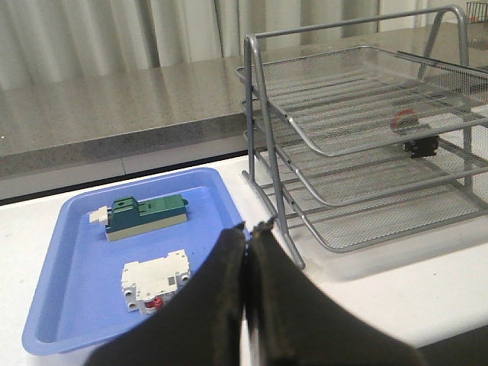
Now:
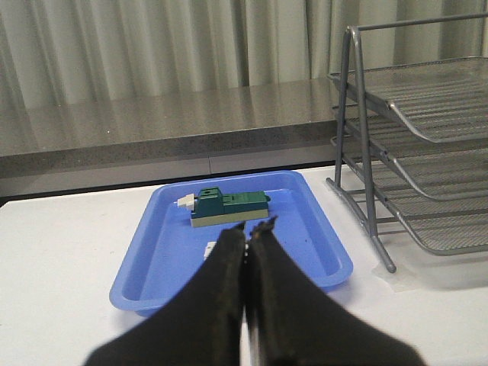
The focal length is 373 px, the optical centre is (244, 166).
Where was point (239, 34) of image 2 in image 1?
[144, 12]
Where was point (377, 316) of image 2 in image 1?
hidden
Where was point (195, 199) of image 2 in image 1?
[109, 211]
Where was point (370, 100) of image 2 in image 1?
[272, 109]
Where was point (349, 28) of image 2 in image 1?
[248, 36]
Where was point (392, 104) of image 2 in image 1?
[290, 119]
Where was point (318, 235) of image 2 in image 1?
hidden
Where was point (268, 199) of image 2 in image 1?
[186, 202]
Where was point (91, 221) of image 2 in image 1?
out of view
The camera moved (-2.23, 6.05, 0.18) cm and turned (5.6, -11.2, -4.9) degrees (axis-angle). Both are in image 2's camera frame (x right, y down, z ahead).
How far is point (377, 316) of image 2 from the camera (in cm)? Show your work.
Same point in image 1: hidden, so can't triangulate
Depth ~ 36.8 cm
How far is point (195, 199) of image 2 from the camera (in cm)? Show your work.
Same point in image 1: (109, 211)
Lens distortion: small
Without the rotation = (109, 211) rotated by (-5.6, 11.2, 4.9) degrees = (181, 237)
Parallax in y = 237 - 199 = 38 px
Pixels from centre = 237 - 166 = 71 px
Depth = (focal length * move down - pixels from centre * move ahead) / parallax = (373 * 6.05 - 71 * 0.18) / 38 = (2256.65 - 12.78) / 38 = 2243.87 / 38 = 59.0 cm
